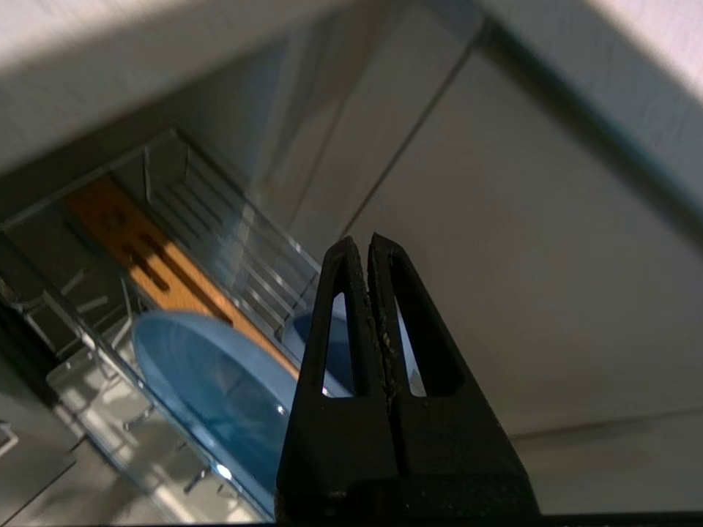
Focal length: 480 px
<question>Say how much deeper pixel column 140, row 157 sits than pixel column 135, row 63. Use millimetres. A rough figure will do.</question>
<answer>roughly 308 mm</answer>
<question>State how much farther from the camera pixel column 11, row 214 is than pixel column 231, row 40. Use millimetres. A rough figure will do.</question>
<answer>roughly 202 mm</answer>
<question>Any idea how far pixel column 231, row 40 is from pixel column 59, row 62? Use millimetres. A rough figure will do.</question>
<answer>roughly 70 mm</answer>
<question>Distance of pixel column 59, row 62 from the lens? Use millimetres. A rough figure will do.</question>
<answer>roughly 141 mm</answer>
<question>the depth at pixel column 53, row 47? Use millimetres. A rough figure will do.</question>
<answer>roughly 137 mm</answer>
<question>Depth estimate for pixel column 230, row 343, please. Use millimetres. A rough figure will do.</question>
<answer>roughly 328 mm</answer>
